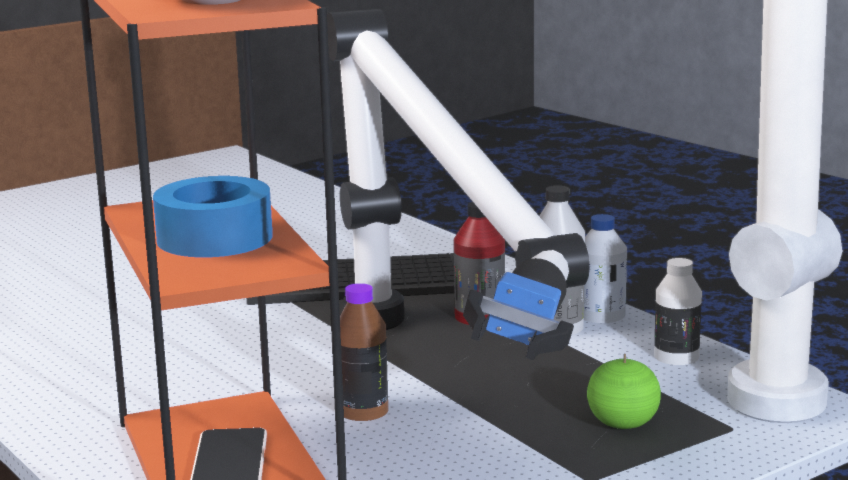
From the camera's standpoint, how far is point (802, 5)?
151.9cm

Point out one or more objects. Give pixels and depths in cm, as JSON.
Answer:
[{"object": "bottle", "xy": [476, 259], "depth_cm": 190.2}]

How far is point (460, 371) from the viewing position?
5.890ft

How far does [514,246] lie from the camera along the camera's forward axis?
1.683 metres

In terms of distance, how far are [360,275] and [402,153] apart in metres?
3.876

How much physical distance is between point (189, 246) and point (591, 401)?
48.5cm

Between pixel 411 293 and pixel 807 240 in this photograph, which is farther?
pixel 411 293

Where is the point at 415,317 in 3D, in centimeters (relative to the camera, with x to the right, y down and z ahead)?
(-1.1, 10.2, 196.4)

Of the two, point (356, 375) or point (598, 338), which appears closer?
point (356, 375)

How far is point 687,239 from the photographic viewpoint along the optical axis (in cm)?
473.5

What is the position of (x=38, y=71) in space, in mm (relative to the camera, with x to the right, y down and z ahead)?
(-658, -288, 2539)

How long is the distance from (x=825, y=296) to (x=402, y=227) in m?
2.258

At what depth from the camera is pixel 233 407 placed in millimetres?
1682

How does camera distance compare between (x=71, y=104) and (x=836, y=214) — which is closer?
(x=71, y=104)

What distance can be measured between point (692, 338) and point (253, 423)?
54.0cm

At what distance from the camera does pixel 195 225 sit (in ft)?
4.648

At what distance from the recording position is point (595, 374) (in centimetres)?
163.0

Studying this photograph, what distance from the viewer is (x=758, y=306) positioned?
1642 millimetres
